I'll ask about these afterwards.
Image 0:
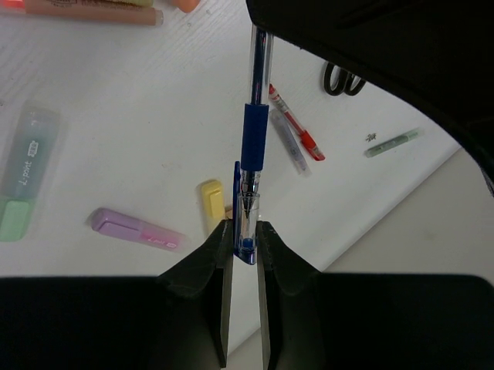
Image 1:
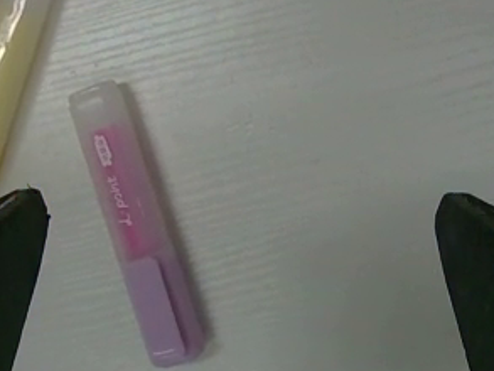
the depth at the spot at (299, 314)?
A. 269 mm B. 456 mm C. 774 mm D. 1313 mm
A.
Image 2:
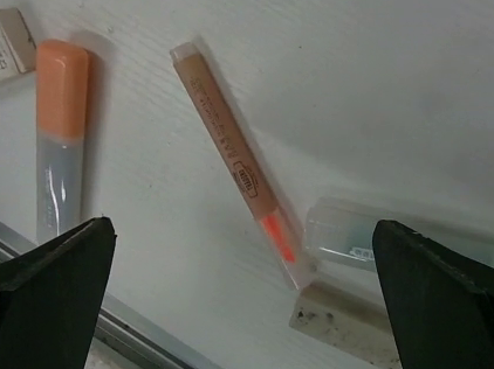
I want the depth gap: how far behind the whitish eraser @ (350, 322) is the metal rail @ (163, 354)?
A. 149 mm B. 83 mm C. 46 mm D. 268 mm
B.
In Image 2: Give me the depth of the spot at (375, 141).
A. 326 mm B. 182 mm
B.
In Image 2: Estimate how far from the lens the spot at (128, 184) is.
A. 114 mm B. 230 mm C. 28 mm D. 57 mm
B.
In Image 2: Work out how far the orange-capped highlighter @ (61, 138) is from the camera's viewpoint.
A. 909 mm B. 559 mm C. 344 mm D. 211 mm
D.
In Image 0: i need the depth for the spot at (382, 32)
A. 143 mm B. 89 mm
B.
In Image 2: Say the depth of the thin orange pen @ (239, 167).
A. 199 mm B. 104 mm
A.
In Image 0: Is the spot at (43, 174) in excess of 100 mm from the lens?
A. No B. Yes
B.
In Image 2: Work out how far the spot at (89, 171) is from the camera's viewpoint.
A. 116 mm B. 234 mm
B.
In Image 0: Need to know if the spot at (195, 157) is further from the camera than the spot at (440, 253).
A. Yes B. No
B.
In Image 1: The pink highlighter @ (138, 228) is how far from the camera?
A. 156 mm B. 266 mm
B.
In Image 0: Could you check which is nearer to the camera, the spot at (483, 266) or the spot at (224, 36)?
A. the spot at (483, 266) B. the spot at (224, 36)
B.
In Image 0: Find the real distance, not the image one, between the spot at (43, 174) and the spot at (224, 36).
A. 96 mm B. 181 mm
B.
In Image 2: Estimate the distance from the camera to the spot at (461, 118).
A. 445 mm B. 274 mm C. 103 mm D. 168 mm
D.
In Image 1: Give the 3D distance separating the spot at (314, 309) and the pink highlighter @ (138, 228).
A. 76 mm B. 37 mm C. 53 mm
A.
